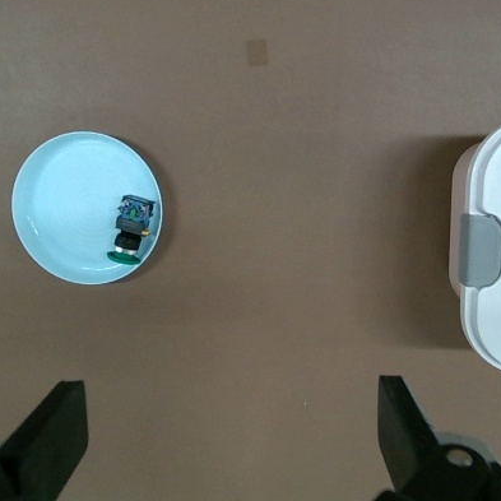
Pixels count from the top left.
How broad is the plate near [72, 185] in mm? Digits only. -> 182
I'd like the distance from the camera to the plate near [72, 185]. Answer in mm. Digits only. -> 604
